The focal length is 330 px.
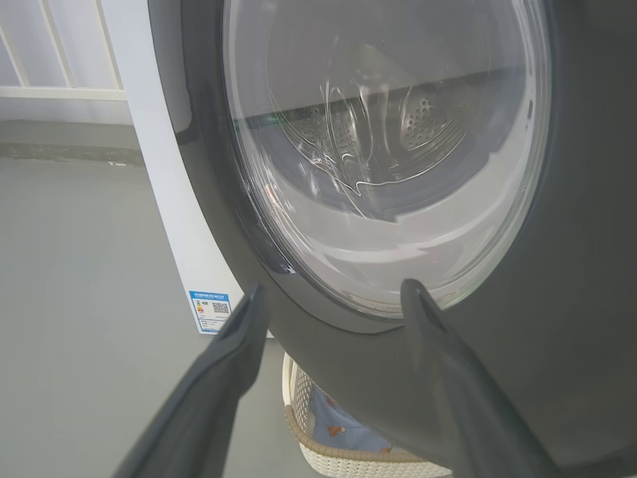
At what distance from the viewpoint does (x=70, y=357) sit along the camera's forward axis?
1.940 feet

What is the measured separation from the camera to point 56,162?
1.241 meters

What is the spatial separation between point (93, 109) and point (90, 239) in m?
0.656

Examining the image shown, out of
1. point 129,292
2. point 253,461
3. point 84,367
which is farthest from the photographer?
point 129,292

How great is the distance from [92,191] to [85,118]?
389mm

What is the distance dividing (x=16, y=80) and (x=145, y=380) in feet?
3.976

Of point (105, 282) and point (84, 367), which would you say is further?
point (105, 282)

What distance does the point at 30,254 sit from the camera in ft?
2.677

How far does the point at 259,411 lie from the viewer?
1.708 ft

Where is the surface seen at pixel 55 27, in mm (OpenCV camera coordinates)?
(-820, -659, 1014)

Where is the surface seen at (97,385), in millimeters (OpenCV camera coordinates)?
(-360, 240, 552)

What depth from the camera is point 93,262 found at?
798mm

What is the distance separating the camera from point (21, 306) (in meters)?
0.684

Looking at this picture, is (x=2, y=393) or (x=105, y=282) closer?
(x=2, y=393)

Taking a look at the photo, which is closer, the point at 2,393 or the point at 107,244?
the point at 2,393

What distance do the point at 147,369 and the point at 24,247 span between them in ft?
1.787

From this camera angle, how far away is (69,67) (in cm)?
108.9

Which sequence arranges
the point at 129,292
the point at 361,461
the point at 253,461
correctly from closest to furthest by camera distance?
the point at 361,461 < the point at 253,461 < the point at 129,292

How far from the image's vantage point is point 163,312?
2.225 ft

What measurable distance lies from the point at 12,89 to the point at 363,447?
1555mm

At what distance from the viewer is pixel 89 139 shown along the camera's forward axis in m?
1.223

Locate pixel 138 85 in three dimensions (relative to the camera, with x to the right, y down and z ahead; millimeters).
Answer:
(-204, -174, 376)

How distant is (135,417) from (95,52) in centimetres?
111.8
